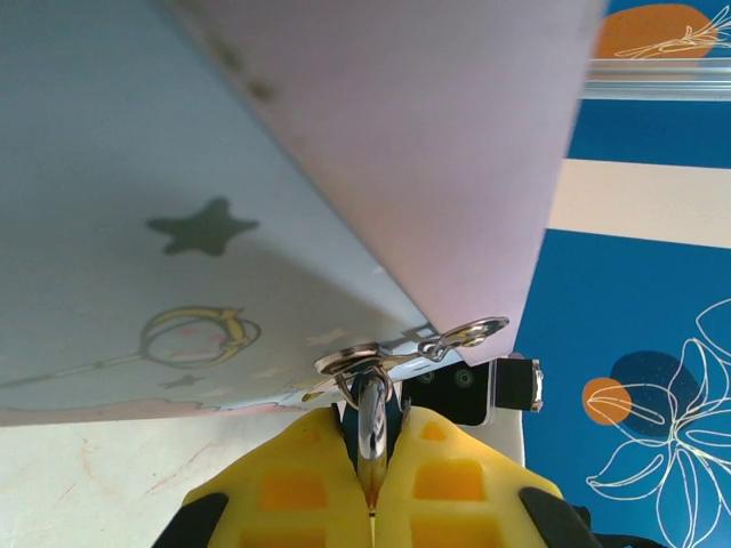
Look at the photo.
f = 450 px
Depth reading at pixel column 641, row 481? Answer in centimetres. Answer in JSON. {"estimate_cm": 57.2}
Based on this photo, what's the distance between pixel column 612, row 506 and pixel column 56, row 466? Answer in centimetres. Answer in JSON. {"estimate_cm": 65.1}
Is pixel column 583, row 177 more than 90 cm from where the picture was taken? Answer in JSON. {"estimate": false}
